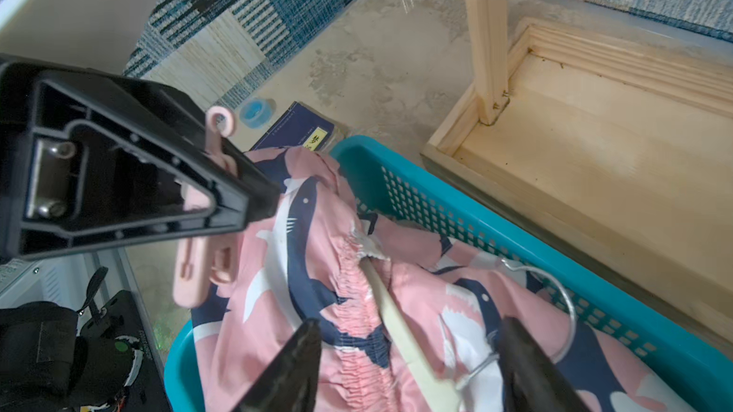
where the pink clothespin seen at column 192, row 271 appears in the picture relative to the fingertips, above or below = above
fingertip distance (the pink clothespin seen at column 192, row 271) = 103 millimeters
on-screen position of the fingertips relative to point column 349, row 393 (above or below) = above
